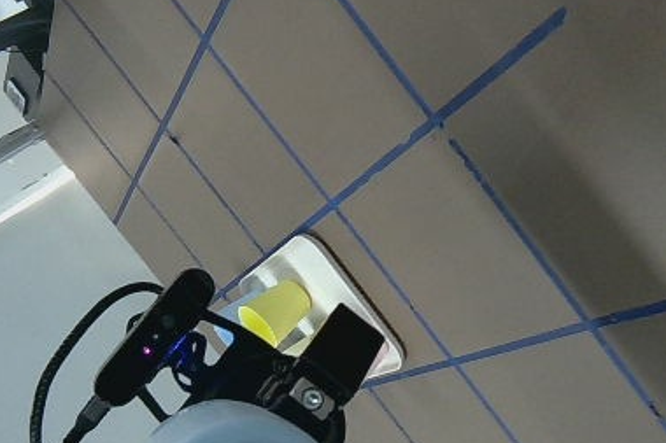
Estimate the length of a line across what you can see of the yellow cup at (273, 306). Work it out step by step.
True span ≈ 6.7 cm
Endpoints: (260, 294), (294, 326)
Span in the image = sqrt((294 - 260)^2 + (326 - 294)^2) = 47 px
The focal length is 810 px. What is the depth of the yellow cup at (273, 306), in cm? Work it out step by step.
Depth = focal length * true span / span in the image = 810 * 6.7 / 47 = 115.5 cm
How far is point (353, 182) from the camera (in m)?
0.901
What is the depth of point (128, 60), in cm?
111.6
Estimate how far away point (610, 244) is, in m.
0.679
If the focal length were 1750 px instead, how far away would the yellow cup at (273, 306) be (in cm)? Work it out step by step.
Depth = focal length * true span / span in the image = 1750 * 6.7 / 47 = 249.5 cm
